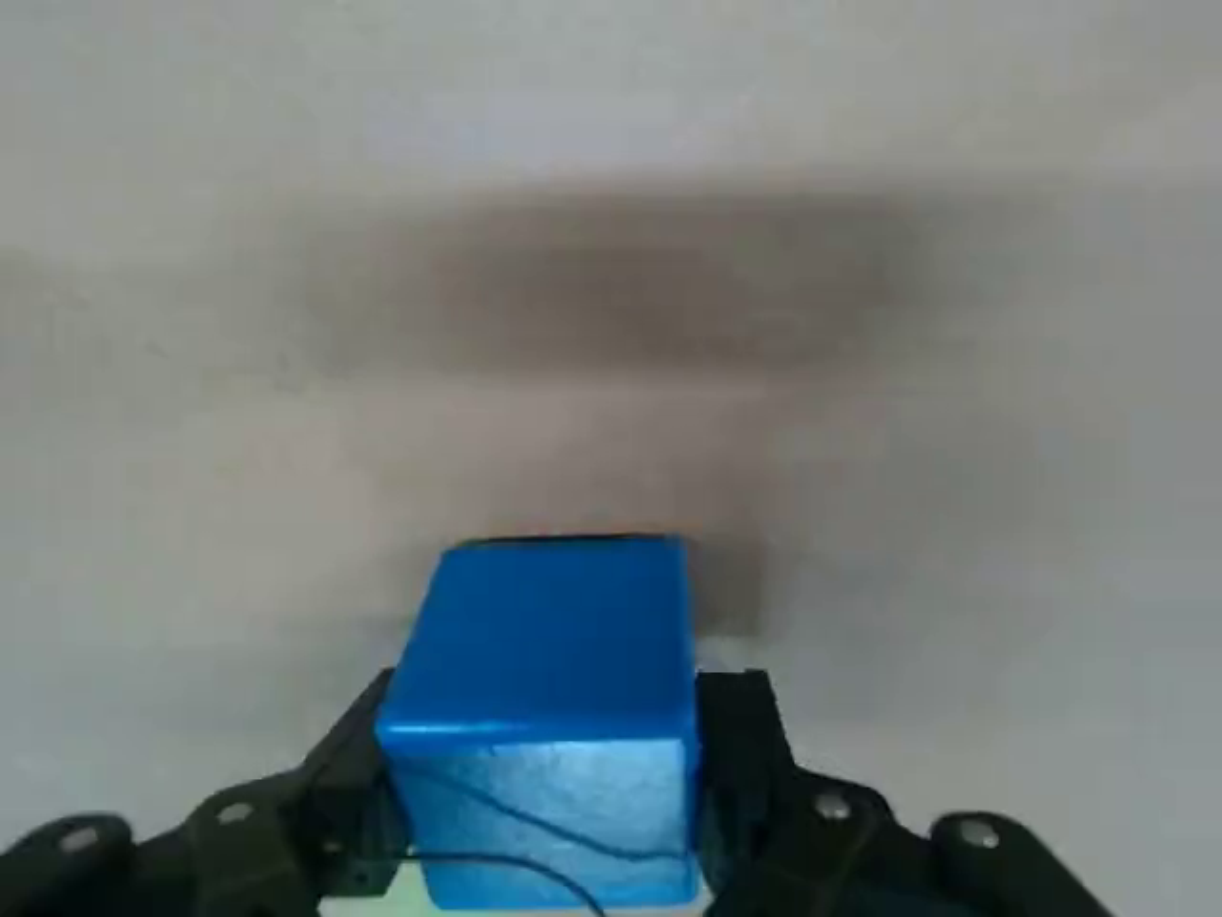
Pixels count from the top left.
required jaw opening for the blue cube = 5 cm.
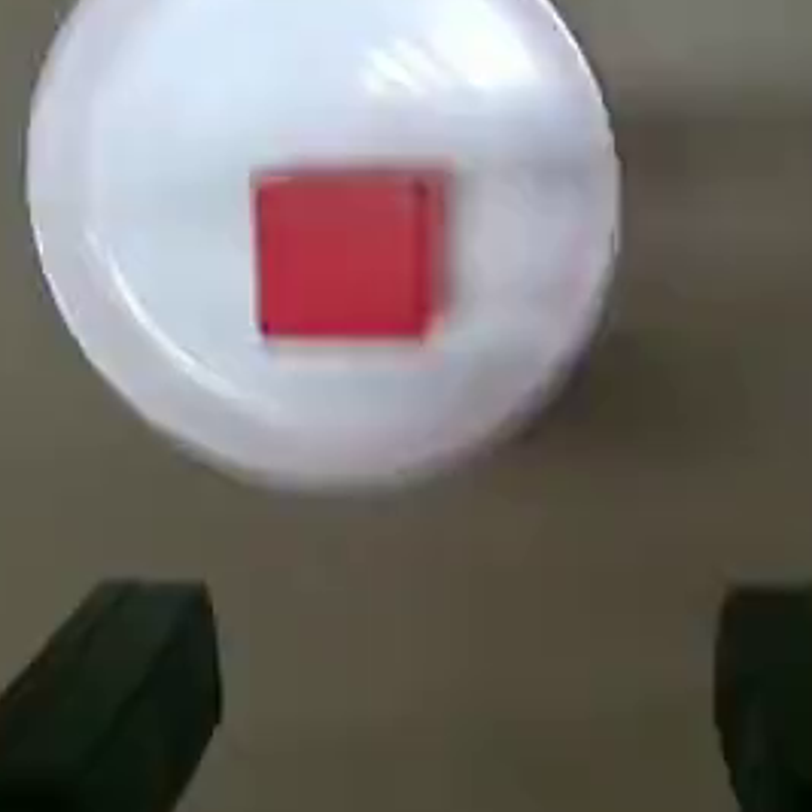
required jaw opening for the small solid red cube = 5 cm.
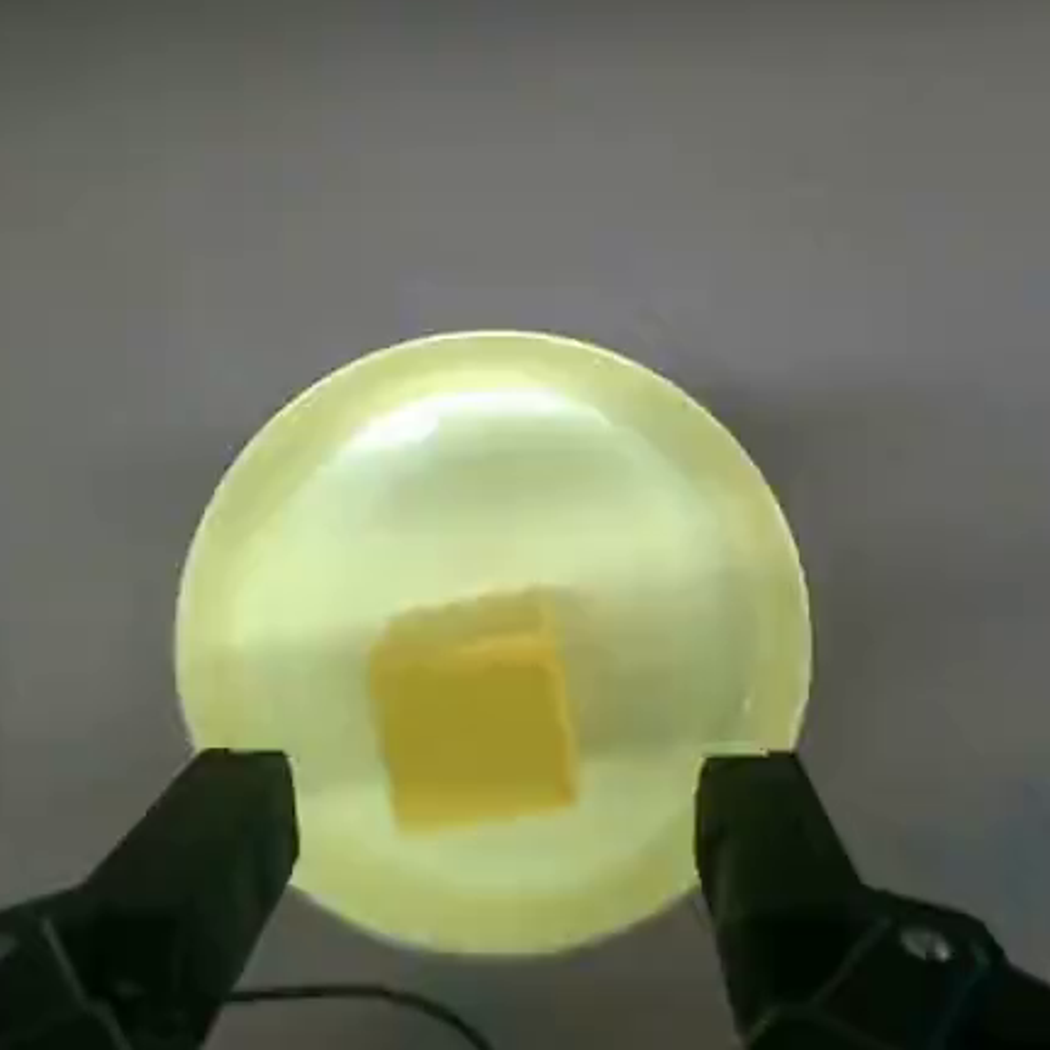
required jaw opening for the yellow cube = 5 cm.
